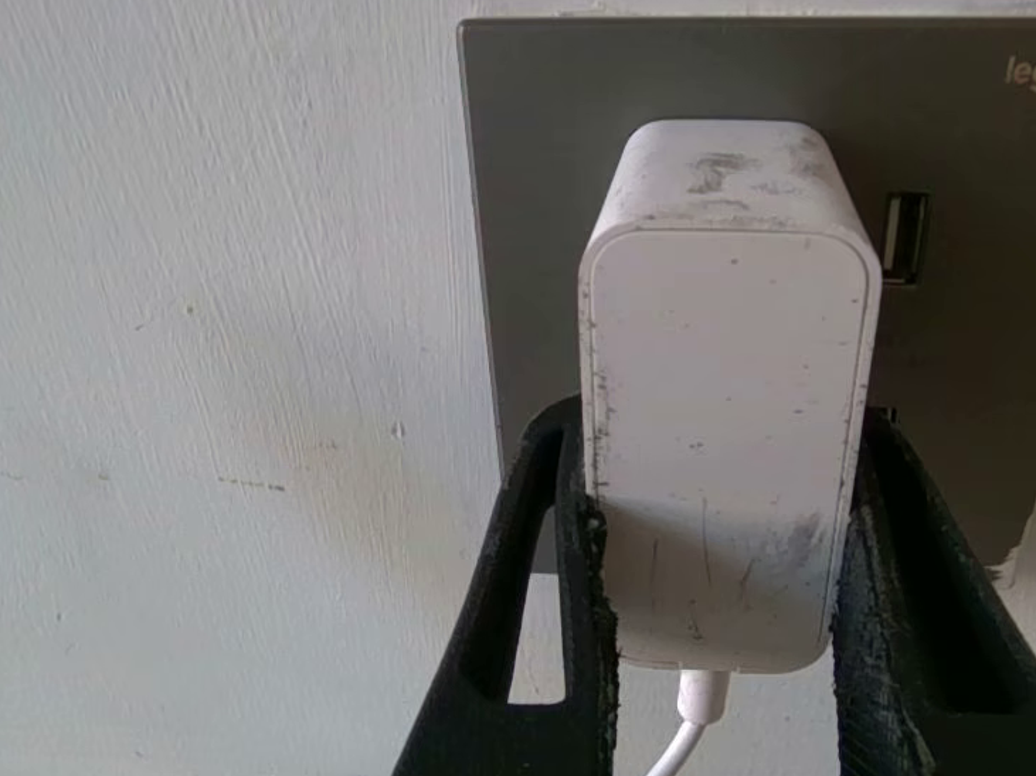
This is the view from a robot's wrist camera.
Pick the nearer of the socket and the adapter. the adapter
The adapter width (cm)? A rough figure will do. about 3 centimetres
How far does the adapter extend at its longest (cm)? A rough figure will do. about 7 centimetres
